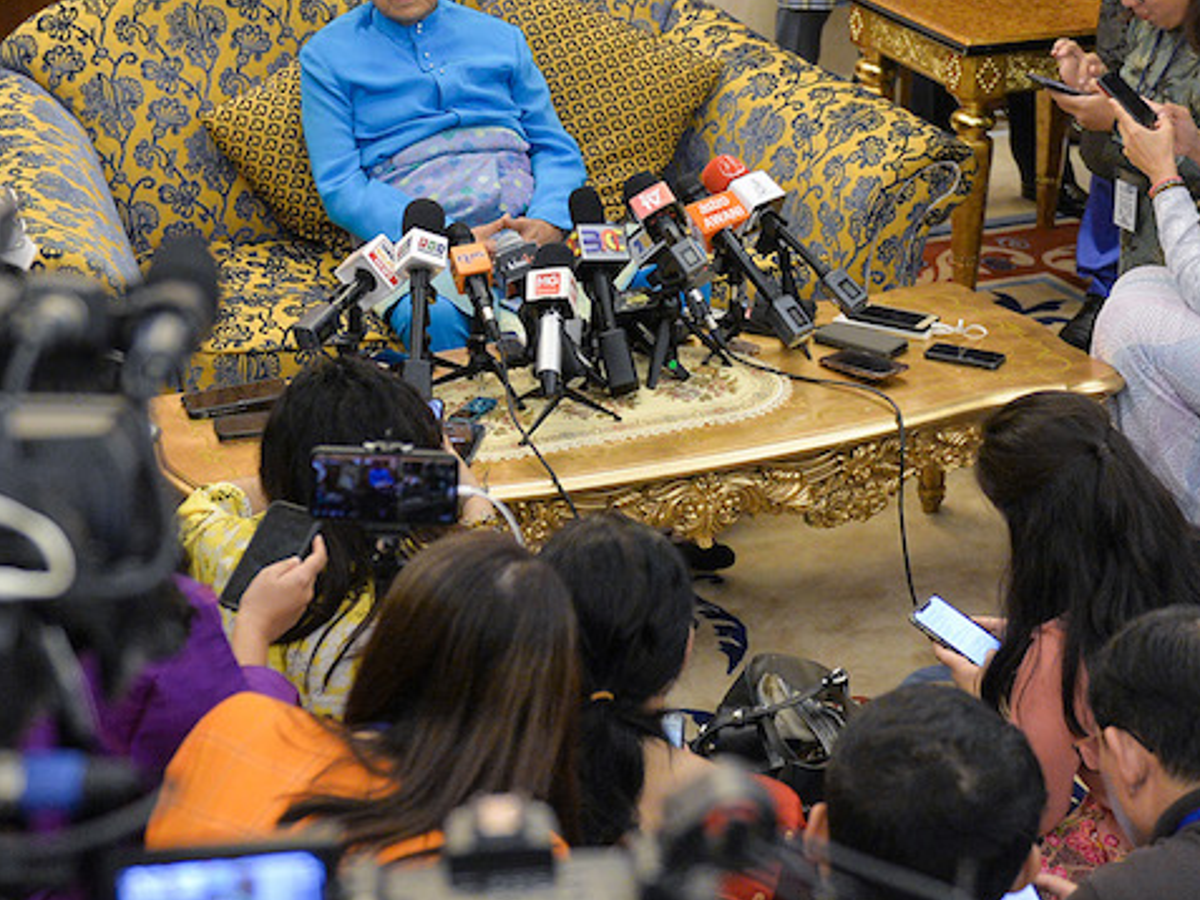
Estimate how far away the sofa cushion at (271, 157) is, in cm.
398.2
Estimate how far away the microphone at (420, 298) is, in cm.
291.4
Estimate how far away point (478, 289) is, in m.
3.133
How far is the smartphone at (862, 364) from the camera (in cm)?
329.5
